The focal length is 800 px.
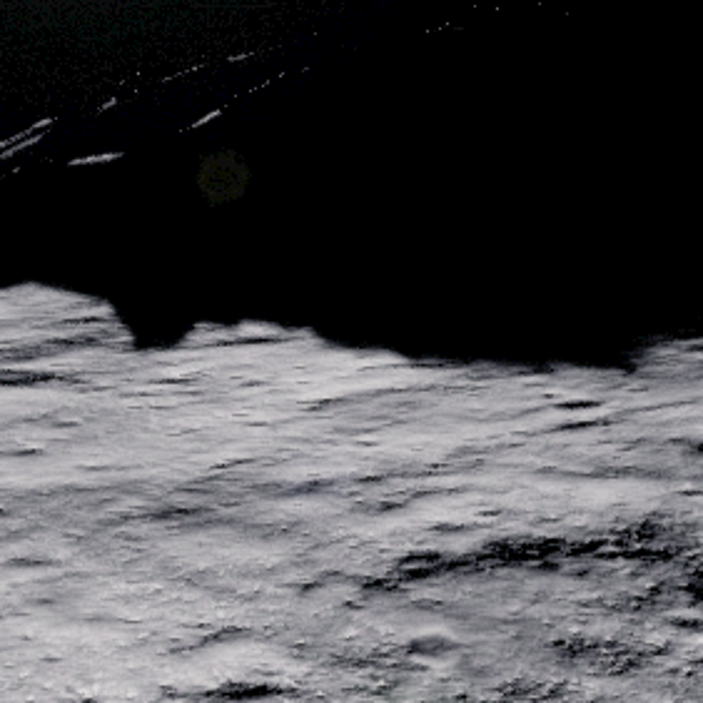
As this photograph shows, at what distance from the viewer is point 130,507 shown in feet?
39.7

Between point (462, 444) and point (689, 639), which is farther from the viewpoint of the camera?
point (462, 444)

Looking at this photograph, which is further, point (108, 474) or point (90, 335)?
point (90, 335)

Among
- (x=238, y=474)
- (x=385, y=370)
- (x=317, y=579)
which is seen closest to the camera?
(x=317, y=579)

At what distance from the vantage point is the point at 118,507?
12.1m

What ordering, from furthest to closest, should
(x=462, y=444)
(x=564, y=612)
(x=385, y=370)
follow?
(x=385, y=370)
(x=462, y=444)
(x=564, y=612)

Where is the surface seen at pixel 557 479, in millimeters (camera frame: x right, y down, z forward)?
(2998, 1917, 12578)

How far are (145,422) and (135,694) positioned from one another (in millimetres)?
8397

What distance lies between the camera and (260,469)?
13.3 m

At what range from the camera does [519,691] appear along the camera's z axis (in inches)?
322

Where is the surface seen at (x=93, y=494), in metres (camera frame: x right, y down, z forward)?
(-4.20, 2.30, 12.55)

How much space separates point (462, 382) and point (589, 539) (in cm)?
659

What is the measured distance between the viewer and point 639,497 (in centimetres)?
1190

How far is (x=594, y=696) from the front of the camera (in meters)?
8.08

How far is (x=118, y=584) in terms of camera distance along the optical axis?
10059 mm

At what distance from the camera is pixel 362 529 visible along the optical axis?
11.3 metres

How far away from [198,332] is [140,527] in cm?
1215

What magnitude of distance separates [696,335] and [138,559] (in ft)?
43.9

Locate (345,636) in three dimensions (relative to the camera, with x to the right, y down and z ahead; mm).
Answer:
(-134, 3139, 9032)

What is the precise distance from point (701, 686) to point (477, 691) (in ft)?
6.81

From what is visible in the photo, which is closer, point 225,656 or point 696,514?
point 225,656

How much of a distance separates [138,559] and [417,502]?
4.11 meters

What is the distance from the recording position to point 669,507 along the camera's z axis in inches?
456
